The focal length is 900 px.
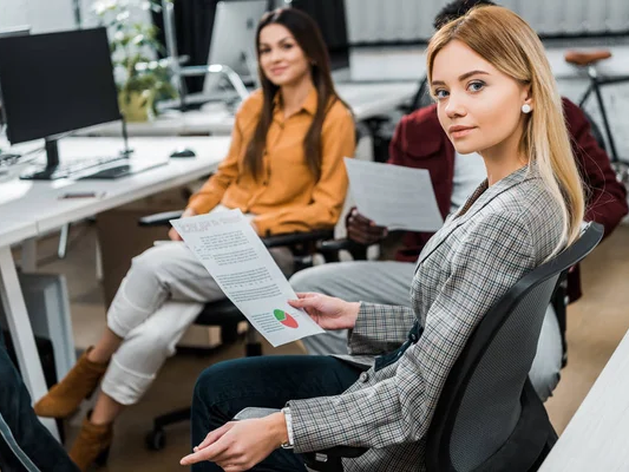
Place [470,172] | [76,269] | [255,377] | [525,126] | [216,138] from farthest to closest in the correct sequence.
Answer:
1. [76,269]
2. [216,138]
3. [470,172]
4. [255,377]
5. [525,126]

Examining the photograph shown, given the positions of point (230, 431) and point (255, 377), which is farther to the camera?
point (255, 377)

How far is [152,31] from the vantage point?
13.8 feet

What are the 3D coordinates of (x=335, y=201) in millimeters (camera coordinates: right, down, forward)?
(62, -101, 2630)

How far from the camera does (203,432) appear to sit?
1571mm

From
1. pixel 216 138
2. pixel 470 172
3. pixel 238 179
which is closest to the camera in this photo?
pixel 470 172

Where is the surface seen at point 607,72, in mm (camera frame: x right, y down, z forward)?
(1611, -900, 4955)

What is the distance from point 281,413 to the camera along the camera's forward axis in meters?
1.22

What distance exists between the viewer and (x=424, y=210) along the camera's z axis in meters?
2.17

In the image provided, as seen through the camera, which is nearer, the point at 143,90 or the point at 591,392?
the point at 591,392

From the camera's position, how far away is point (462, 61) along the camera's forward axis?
1288mm

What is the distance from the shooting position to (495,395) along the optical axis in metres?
1.26

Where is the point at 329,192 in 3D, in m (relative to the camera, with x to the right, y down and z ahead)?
(0.04, -0.13, 2.64)

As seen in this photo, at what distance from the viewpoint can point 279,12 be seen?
2808 millimetres

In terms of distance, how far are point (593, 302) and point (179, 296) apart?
1.97 m

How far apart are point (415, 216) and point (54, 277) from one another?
3.70 ft

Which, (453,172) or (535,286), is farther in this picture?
(453,172)

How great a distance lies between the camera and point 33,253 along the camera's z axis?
3.54 m

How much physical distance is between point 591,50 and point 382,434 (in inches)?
168

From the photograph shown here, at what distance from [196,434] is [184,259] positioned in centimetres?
90

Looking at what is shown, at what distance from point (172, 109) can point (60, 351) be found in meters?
1.84

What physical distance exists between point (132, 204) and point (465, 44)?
2218mm

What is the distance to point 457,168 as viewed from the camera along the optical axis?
2.40 meters
